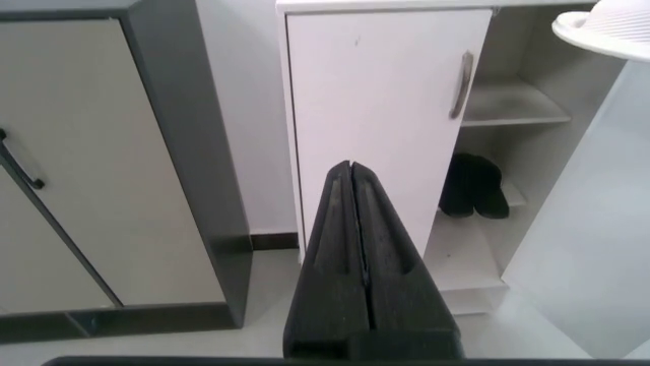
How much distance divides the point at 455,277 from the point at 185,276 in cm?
66.2

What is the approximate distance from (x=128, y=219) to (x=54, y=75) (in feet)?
0.90

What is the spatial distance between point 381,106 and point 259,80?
0.38 metres

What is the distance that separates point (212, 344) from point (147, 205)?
49.3 centimetres

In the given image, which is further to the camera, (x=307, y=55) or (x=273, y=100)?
(x=273, y=100)

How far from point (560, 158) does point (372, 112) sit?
0.41 metres

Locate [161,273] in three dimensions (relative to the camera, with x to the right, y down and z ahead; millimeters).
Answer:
(-352, 189, 739)

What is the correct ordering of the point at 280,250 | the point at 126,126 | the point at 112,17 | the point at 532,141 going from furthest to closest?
the point at 280,250, the point at 532,141, the point at 126,126, the point at 112,17

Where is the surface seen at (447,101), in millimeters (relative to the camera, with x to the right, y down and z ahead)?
(183, -127, 486)

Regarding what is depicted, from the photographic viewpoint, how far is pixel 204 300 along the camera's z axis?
81.1 cm

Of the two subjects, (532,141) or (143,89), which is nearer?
(143,89)

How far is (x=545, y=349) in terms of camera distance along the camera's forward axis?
0.87m

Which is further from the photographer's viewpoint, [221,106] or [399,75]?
[221,106]

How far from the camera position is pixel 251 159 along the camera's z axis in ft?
2.94

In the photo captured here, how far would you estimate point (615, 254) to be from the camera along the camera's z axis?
0.58 m

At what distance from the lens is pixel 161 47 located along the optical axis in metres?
0.50

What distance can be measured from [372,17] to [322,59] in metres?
0.08

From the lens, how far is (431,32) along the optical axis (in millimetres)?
422

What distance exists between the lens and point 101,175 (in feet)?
1.83

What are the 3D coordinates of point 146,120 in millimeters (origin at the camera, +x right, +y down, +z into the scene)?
(-256, -99, 491)

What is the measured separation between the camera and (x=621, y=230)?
0.56 m

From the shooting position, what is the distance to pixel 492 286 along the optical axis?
84.3 cm

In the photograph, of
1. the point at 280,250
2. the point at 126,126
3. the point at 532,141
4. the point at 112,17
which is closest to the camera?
the point at 112,17
